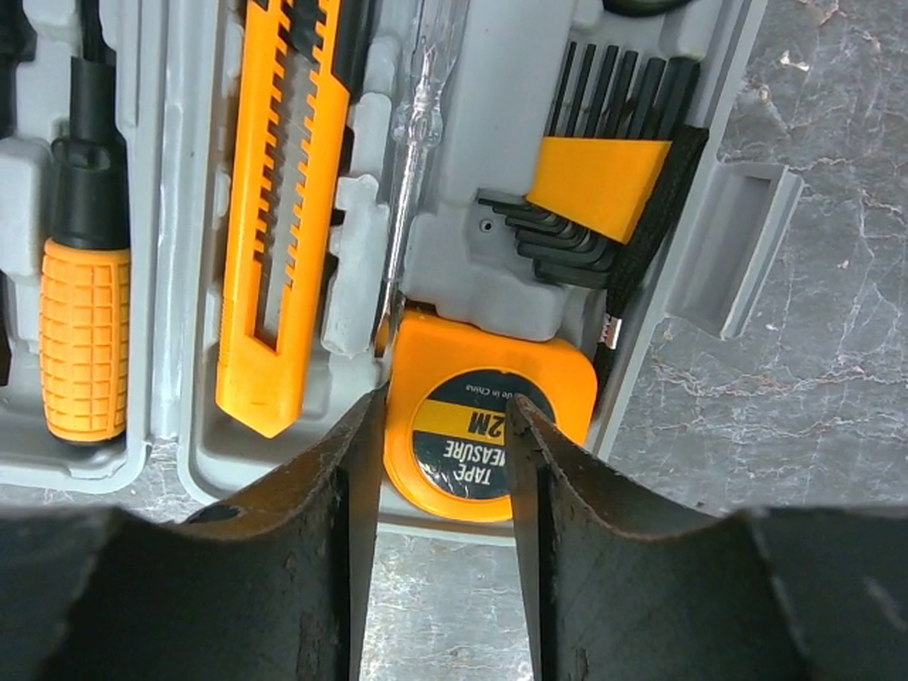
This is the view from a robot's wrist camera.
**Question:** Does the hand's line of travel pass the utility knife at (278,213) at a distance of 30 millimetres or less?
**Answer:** No

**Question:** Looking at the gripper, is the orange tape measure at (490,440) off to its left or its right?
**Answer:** My answer: right.

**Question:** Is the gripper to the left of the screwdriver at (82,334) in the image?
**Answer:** No

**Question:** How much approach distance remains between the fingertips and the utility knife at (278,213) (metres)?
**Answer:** About 0.030 metres along the axis.

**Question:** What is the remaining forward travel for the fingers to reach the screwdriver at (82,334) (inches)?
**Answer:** Roughly 0.3 inches ahead of the tips.

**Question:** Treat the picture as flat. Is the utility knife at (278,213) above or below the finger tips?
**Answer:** In the picture, the utility knife at (278,213) is above the finger tips.

